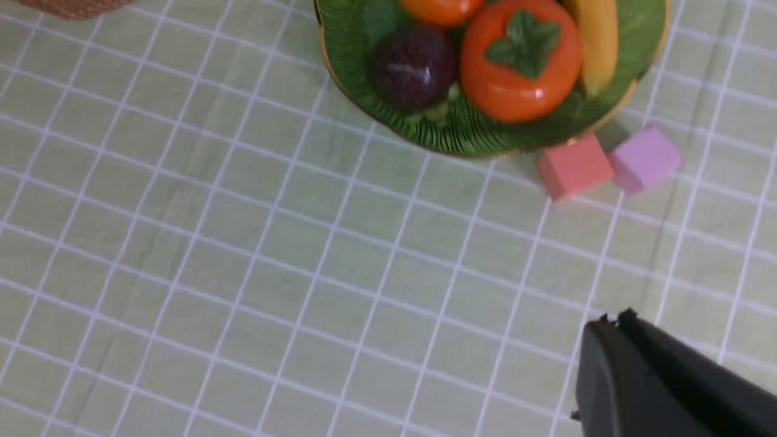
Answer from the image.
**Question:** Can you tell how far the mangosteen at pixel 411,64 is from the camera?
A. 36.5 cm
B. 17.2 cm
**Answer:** A. 36.5 cm

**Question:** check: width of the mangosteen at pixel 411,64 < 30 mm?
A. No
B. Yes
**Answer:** A. No

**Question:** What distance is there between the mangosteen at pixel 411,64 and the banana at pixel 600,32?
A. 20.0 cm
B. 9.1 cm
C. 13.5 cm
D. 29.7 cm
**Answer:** C. 13.5 cm

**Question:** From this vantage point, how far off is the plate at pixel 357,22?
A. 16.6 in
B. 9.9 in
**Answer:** A. 16.6 in

